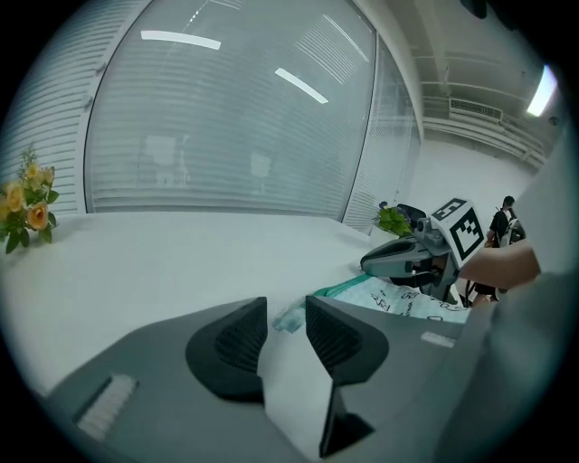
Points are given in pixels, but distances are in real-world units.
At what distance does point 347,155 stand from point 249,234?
644mm

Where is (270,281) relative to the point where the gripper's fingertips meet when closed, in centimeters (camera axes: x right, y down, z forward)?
(-3.4, 1.6, 6.4)

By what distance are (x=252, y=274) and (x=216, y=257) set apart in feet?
0.213

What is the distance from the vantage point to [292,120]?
40.1 centimetres

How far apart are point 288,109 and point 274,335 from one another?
0.572m

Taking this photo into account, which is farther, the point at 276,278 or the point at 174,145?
the point at 174,145

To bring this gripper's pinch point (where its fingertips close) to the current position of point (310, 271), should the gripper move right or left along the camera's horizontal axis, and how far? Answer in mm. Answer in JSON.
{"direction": "right", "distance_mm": 27}

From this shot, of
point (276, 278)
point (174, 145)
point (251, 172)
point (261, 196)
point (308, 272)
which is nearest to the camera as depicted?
point (276, 278)

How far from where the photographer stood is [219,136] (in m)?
0.307

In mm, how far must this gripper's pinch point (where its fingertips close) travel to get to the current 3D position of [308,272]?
106

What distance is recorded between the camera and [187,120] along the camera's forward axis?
0.792 ft

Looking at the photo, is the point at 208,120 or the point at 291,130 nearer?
the point at 208,120

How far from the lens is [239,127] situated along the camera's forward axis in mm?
325

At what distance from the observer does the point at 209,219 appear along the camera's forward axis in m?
0.317

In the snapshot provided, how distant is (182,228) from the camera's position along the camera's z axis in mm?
241

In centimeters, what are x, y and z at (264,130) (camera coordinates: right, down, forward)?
(-7.9, -31.2, 36.9)

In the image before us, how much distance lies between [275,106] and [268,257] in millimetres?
461

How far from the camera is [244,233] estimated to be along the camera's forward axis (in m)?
0.292

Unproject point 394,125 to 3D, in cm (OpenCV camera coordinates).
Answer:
(89.5, -89.5, 81.6)

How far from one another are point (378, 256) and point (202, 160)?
1.513 feet

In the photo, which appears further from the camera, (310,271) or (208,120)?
(208,120)

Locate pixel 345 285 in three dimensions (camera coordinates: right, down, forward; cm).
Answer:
(7.5, 7.5, 17.1)

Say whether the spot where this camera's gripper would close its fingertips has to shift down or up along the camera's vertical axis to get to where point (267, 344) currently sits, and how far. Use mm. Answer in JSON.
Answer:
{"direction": "down", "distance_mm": 46}

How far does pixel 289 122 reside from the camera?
1.311ft

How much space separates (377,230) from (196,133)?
1.867 ft

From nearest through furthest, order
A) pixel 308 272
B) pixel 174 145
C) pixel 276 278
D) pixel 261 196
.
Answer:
pixel 276 278, pixel 308 272, pixel 174 145, pixel 261 196

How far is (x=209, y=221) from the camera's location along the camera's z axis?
1.001 ft
